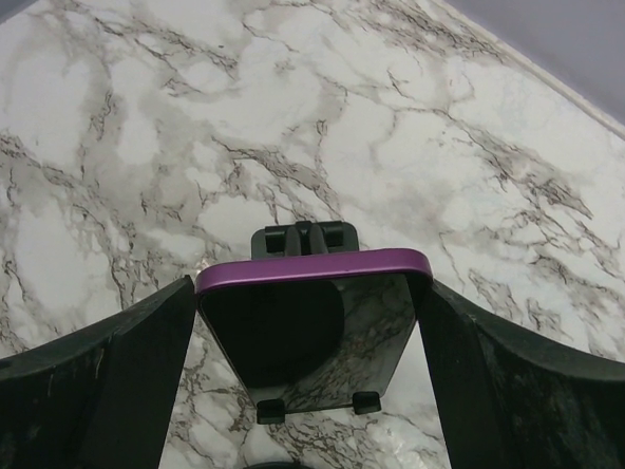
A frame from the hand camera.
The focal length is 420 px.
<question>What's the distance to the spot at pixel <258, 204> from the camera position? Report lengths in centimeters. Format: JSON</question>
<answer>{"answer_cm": 29.0}</answer>
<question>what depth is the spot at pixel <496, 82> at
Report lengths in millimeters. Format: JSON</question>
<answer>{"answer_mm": 324}</answer>
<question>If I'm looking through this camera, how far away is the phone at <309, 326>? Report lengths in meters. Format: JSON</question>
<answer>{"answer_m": 0.141}</answer>
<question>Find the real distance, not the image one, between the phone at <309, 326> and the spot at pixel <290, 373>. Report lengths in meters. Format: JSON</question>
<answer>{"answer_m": 0.047}</answer>
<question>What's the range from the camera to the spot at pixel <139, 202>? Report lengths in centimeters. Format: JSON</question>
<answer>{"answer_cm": 29.0}</answer>
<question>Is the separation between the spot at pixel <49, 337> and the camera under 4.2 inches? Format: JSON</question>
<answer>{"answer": false}</answer>
